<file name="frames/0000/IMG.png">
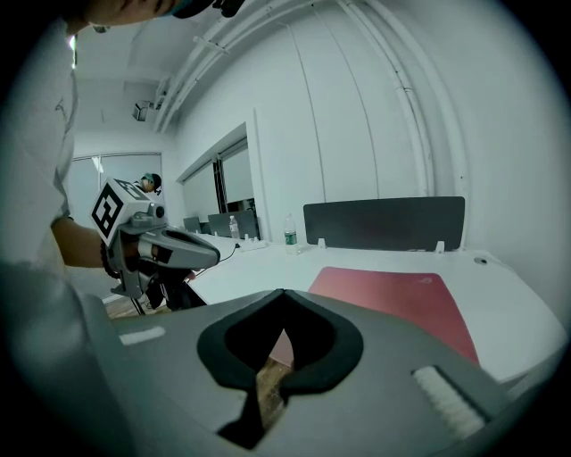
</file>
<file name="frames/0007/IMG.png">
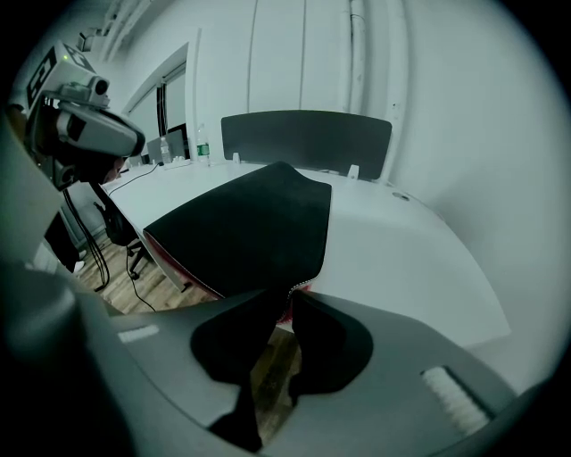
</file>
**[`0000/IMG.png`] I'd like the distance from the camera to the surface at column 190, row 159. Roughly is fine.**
About 1668 millimeters

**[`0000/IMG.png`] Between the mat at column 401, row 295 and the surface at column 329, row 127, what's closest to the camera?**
The mat at column 401, row 295

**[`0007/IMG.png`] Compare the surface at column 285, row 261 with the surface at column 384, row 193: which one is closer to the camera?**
The surface at column 285, row 261

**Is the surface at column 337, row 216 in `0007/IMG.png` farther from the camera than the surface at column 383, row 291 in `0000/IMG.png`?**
No

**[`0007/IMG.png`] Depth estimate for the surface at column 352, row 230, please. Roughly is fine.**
About 215 millimeters

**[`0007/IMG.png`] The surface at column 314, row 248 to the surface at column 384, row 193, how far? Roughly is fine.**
About 414 millimeters

